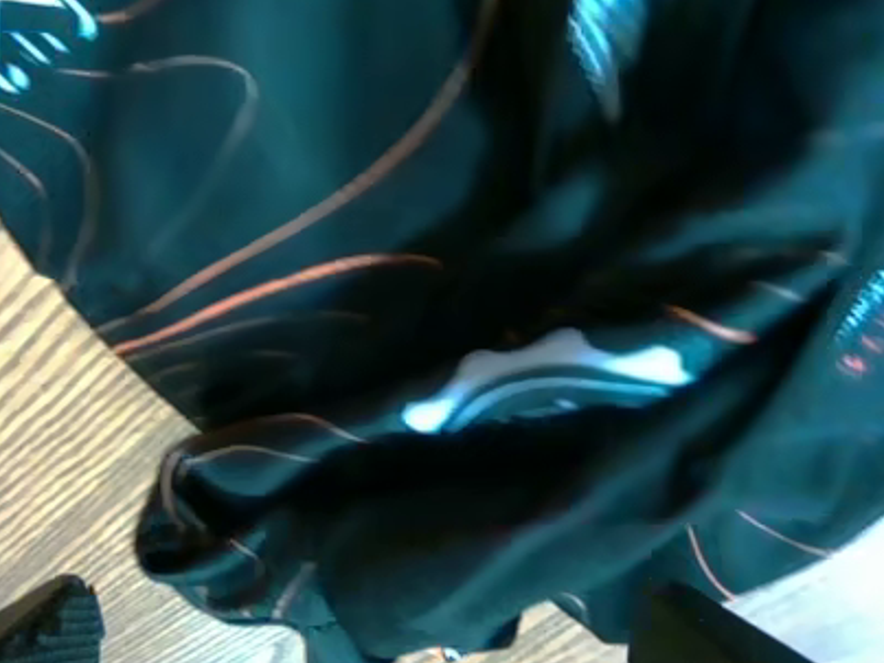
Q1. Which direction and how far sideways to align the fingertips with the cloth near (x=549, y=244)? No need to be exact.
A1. 4 cm to the right, more or less.

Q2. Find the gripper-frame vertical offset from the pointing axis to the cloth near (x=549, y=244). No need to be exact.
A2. It's 3 cm up in the gripper's frame.

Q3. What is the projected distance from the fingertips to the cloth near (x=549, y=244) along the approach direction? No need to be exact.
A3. 7 cm ahead.

